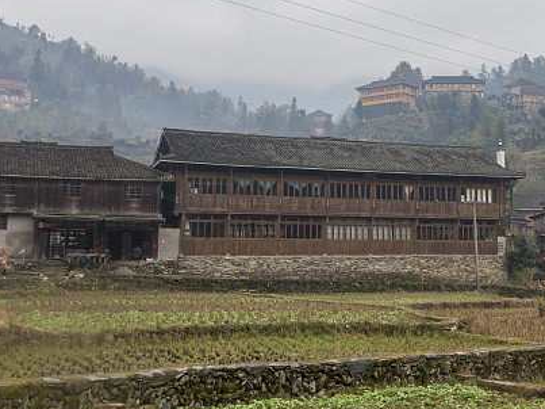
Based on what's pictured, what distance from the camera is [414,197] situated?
52.2 meters

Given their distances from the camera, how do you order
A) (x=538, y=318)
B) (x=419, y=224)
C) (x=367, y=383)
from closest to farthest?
(x=367, y=383) → (x=538, y=318) → (x=419, y=224)

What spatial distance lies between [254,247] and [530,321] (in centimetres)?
2370

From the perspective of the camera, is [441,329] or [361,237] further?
[361,237]

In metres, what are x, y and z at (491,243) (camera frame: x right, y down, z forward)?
(15.11, 2.71, 53.64)

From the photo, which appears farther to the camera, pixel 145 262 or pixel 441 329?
pixel 145 262

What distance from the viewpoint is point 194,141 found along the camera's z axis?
162 feet

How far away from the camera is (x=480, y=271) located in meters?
52.6

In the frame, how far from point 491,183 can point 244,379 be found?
4208cm

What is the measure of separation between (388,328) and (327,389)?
26.9 feet

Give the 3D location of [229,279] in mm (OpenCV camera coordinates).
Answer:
(-2031, 3605, 39053)

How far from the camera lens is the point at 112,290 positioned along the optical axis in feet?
113

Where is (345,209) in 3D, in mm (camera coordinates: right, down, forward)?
(4697, 310, 50643)

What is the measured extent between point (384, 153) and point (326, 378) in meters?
38.5

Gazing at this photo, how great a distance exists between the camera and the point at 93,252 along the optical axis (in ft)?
150

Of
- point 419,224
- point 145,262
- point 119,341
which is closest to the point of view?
point 119,341

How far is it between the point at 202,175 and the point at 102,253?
7.36 m

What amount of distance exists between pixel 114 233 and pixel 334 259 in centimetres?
1339

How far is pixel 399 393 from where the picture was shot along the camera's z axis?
51.6ft

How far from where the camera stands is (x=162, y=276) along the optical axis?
1498 inches

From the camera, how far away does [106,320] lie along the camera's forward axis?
23071 millimetres

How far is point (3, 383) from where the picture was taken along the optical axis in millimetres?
13350

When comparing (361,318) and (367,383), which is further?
(361,318)
